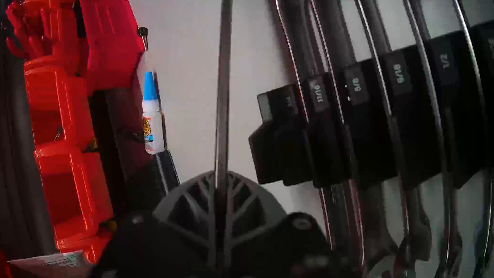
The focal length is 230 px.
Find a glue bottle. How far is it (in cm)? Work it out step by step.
Location: (152, 115)
Endpoints: (148, 72), (155, 153)
Size in pixels = sqrt((155 - 148)^2 + (153 - 72)^2) = 81 px
Real size: about 10.7 cm
Depth = focal length * real size / size in pixels = 230 * 10.7 / 81 = 30.4 cm
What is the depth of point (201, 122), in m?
0.24
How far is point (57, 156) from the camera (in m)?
0.25
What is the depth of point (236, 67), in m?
0.19
